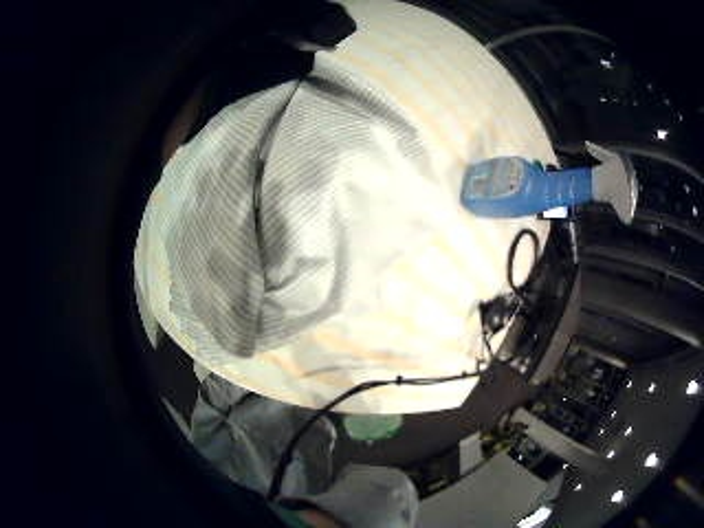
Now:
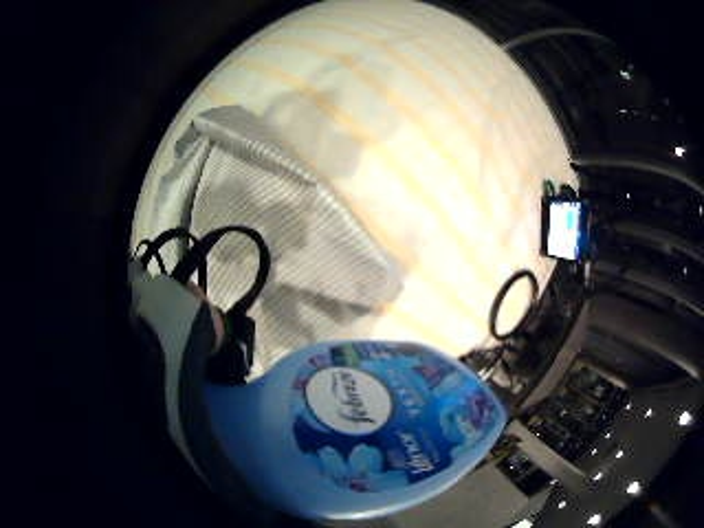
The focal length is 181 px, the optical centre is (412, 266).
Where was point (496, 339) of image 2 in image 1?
[512, 290]
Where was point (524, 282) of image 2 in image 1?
[529, 240]
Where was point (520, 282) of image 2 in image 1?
[526, 238]
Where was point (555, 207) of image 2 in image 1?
hidden
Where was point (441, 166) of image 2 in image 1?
[468, 141]
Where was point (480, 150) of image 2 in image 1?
[490, 134]
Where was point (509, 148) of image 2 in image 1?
[508, 135]
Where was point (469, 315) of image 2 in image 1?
[493, 259]
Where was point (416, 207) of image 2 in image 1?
[456, 166]
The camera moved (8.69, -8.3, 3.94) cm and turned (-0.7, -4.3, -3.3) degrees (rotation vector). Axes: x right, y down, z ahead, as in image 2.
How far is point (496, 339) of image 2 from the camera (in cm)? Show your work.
Same point in image 1: (512, 290)
Lens distortion: too large to triangulate
Estimated depth: about 31.5 cm
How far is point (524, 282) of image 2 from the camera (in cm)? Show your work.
Same point in image 1: (529, 240)
Lens distortion: too large to triangulate
Estimated depth: about 31.7 cm
